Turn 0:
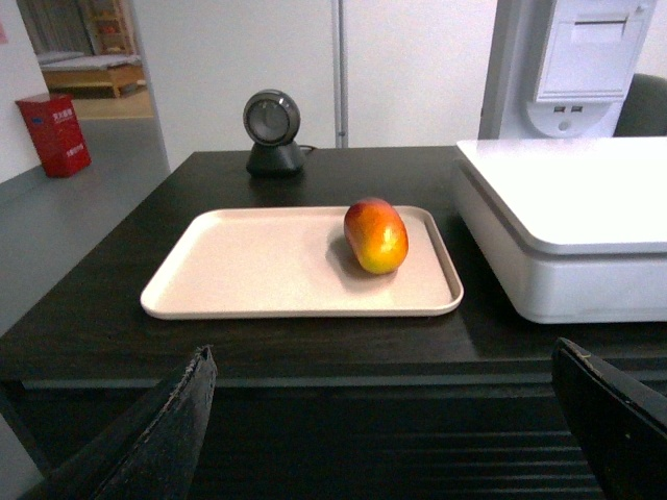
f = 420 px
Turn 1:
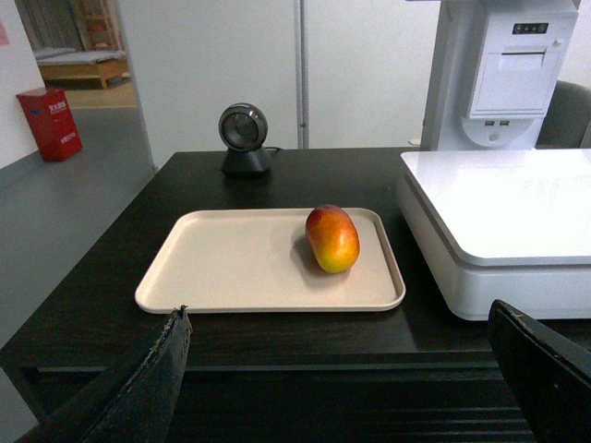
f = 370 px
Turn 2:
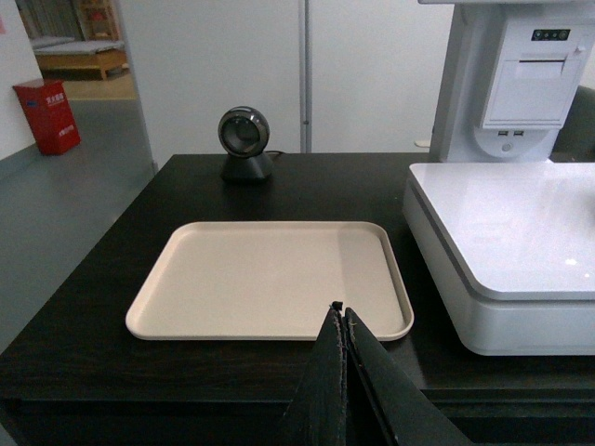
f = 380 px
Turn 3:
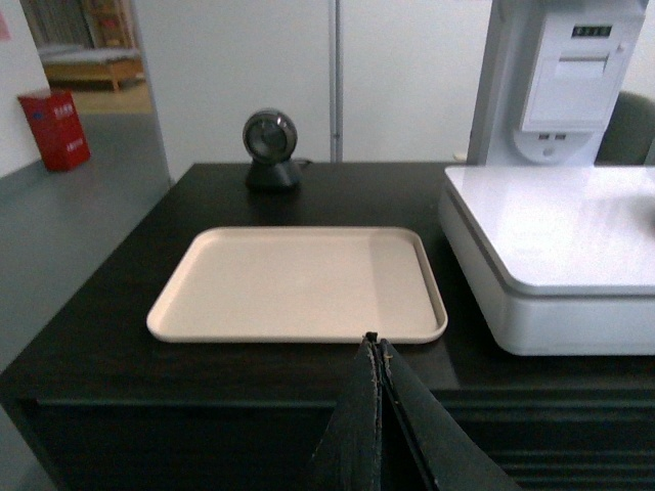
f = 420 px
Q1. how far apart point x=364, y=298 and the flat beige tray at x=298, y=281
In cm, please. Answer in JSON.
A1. {"value_cm": 8.4}

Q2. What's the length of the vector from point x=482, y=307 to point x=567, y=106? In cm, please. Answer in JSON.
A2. {"value_cm": 34.7}

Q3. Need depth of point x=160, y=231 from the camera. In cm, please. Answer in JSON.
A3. {"value_cm": 60.5}

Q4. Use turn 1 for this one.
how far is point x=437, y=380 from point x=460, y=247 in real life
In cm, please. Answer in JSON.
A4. {"value_cm": 13.5}

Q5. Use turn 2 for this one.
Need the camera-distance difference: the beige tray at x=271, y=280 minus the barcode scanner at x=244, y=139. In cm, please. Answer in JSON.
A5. {"value_cm": -22.1}

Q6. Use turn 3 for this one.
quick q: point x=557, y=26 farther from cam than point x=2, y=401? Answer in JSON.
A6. {"value": true}

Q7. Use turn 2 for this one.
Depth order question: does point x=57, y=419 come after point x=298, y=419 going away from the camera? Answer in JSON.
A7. {"value": true}

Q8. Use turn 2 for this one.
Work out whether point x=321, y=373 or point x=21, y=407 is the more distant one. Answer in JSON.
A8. {"value": "point x=21, y=407"}

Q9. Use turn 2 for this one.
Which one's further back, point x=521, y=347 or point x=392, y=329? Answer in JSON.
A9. {"value": "point x=392, y=329"}

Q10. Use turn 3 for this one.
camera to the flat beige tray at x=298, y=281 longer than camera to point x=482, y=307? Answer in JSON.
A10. {"value": true}

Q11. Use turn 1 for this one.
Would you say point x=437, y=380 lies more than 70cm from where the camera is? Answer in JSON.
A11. {"value": false}

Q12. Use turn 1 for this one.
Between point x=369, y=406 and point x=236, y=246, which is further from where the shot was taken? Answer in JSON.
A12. {"value": "point x=236, y=246"}

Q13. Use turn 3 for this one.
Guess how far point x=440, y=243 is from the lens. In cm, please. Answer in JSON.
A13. {"value_cm": 56.2}

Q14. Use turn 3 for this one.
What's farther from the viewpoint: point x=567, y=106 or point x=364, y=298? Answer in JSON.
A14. {"value": "point x=567, y=106"}

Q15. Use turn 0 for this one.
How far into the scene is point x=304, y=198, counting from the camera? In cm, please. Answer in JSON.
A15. {"value_cm": 62.8}

